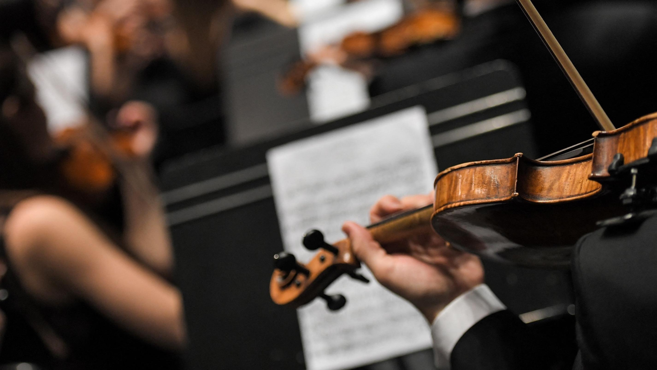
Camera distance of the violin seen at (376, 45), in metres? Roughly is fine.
About 1.88 m.
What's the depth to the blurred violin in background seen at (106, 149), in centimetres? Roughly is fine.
That's 207 cm.
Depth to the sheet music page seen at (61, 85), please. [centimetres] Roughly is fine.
221 cm from the camera.
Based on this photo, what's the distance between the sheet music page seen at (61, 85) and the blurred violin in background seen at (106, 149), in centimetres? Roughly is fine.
Around 26 cm, point to point.
